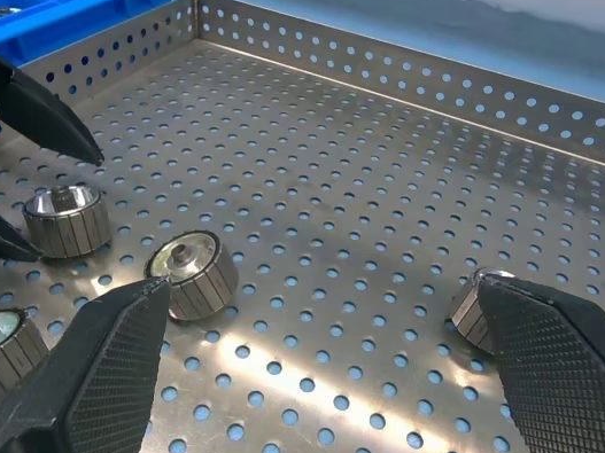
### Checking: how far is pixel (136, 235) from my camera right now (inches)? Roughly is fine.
10

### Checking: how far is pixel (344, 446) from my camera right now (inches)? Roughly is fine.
7

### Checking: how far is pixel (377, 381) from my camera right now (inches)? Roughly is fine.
8

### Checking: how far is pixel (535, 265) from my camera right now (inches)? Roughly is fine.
11

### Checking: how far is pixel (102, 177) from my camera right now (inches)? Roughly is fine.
11

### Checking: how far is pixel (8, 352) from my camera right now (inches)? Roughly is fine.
6

